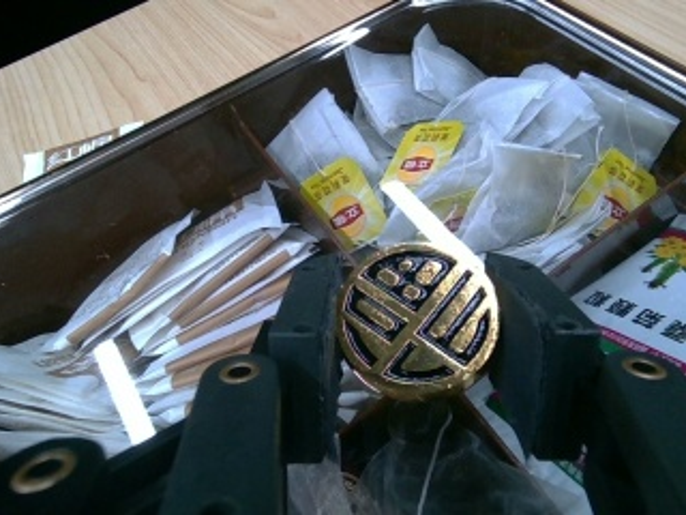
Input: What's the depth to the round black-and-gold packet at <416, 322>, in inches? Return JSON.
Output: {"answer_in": 3.3}
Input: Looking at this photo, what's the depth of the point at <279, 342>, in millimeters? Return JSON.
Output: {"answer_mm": 72}
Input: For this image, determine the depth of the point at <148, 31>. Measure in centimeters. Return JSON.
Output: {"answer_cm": 32.9}
